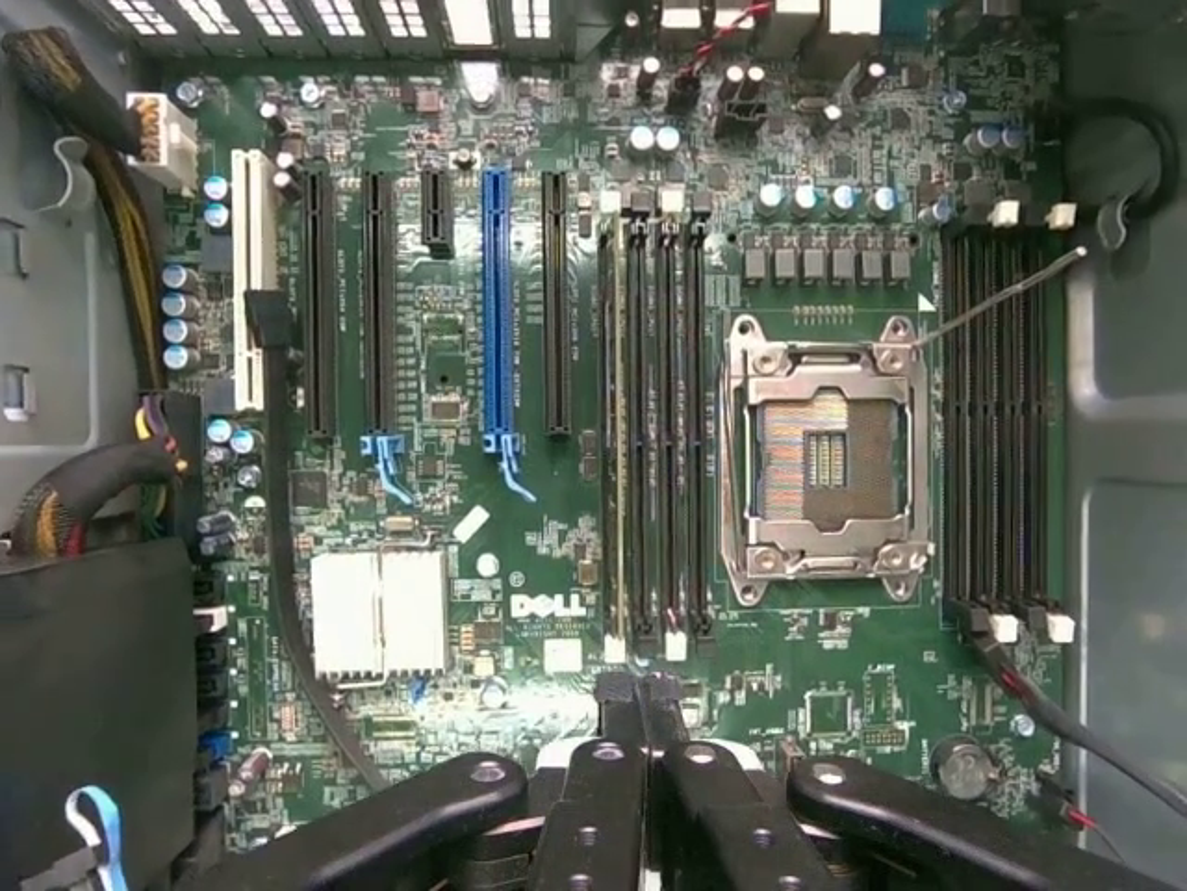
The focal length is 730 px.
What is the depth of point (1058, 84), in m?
0.267
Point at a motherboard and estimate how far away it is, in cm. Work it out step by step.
Pixel: (624, 413)
Opposite edges: (208, 450), (1060, 420)
Apparent size = √((1060 − 208)² + (450 − 420)²) = 853 px
Physical size ≈ 30.2 cm
Depth = focal length × physical size ÷ apparent size = 730 × 30.2 ÷ 853 = 25.8 cm
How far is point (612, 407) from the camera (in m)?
0.256
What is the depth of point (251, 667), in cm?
25.6
